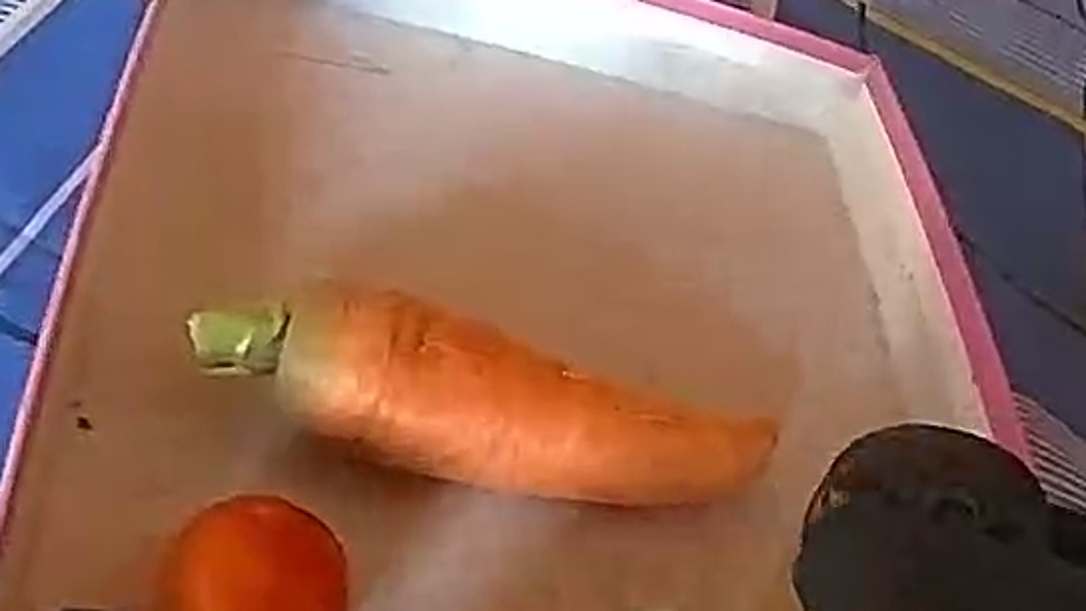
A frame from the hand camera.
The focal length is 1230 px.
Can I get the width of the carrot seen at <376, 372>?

About 0.027 m.

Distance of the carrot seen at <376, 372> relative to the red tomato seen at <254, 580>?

About 0.042 m.

